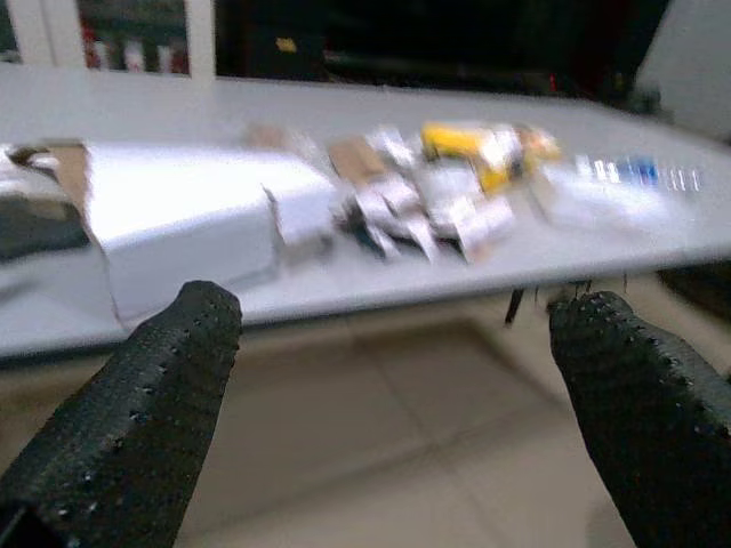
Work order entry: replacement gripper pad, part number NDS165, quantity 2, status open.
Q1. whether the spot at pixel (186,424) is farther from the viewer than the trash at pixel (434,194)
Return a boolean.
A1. false

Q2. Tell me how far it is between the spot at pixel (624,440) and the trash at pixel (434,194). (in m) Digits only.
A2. 0.344

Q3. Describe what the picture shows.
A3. Two black, textured gripper fingers reach toward a pale table holding a white box, crumpled packaging and some yellow items, with a tiled floor below.

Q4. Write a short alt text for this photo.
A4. A blurry view of a cluttered white table seen between two dark gripper fingers.

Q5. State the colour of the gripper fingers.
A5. The gripper fingers are black.

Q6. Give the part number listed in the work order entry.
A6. The part number is NDS165.

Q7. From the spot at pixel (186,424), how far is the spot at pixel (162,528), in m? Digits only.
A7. 0.015

